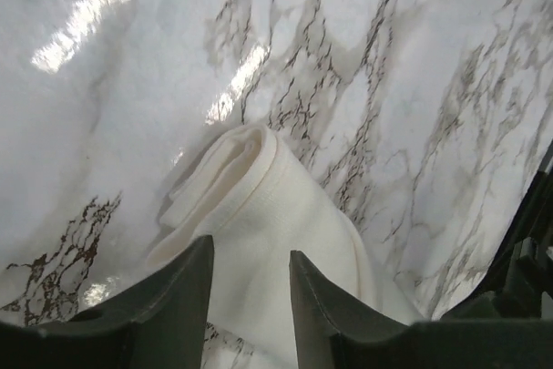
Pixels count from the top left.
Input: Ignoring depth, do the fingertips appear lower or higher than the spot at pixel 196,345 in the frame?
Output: Higher.
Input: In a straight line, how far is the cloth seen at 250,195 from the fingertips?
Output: About 2.8 cm.
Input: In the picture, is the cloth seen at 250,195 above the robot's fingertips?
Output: Yes.
